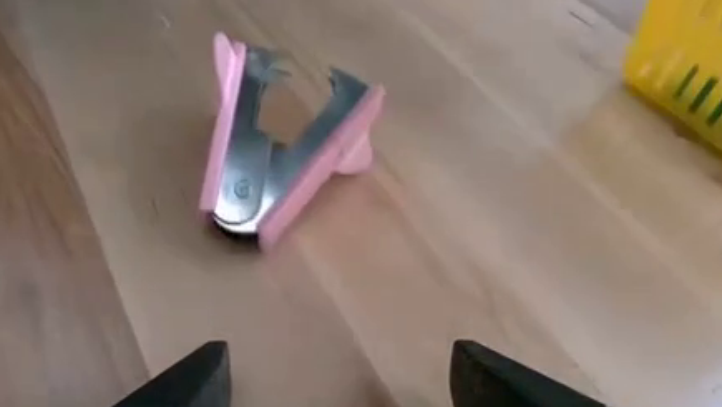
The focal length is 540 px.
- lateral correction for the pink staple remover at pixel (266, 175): left
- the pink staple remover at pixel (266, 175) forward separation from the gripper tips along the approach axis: 0.038 m
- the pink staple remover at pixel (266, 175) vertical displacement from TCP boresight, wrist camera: 0.031 m up
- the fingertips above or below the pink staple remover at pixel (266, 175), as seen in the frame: below
